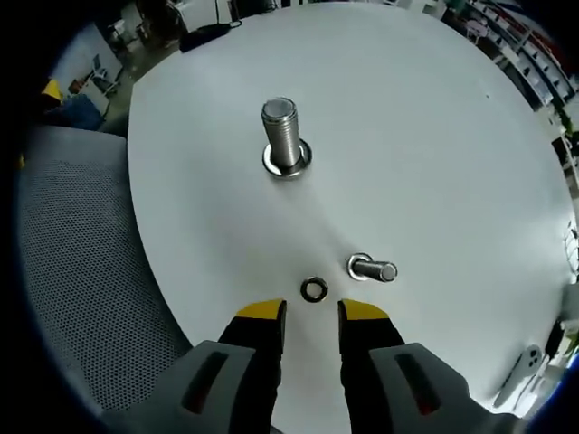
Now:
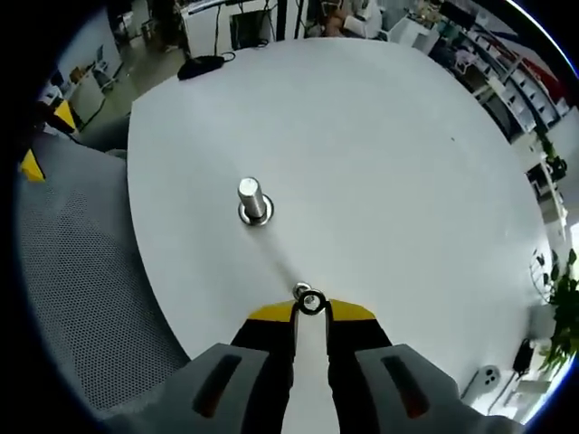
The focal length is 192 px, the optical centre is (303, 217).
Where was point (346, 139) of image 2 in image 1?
[381, 85]
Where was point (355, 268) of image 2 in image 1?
[415, 228]
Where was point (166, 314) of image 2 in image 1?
[174, 306]
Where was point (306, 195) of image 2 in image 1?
[346, 140]
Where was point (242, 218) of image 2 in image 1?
[268, 169]
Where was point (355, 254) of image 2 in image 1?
[413, 210]
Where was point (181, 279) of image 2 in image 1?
[189, 260]
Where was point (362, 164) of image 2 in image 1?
[403, 109]
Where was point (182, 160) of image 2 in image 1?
[188, 120]
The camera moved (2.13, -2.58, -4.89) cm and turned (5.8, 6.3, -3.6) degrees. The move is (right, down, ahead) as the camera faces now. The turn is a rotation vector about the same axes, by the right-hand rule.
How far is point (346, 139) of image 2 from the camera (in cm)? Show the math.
Match in image 1: (381, 85)
Lens distortion: too large to triangulate
Depth by eye ~ 25.4 cm
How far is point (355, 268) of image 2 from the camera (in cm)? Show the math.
Match in image 1: (415, 228)
Lens distortion: too large to triangulate
Depth by eye ~ 20.1 cm
